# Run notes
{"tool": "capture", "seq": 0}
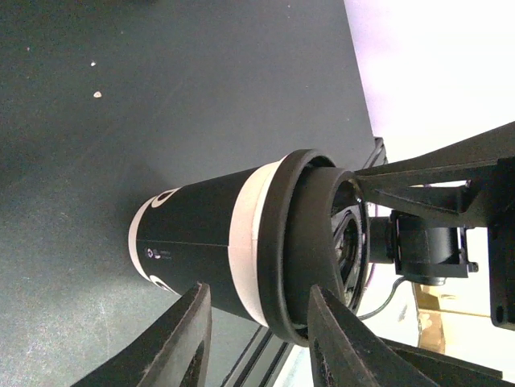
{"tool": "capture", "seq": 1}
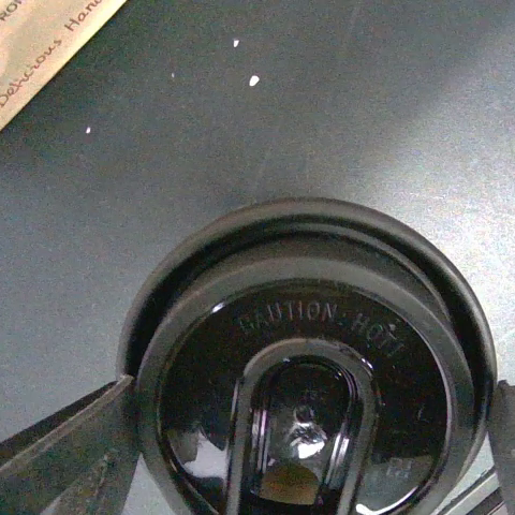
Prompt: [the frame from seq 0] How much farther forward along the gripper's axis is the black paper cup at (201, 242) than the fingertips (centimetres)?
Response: 4.5

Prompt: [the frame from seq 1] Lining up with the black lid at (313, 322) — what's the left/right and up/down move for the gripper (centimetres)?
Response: left 0.1, up 2.5

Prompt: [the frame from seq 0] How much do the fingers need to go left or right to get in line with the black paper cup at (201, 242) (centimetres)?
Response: left 2.6

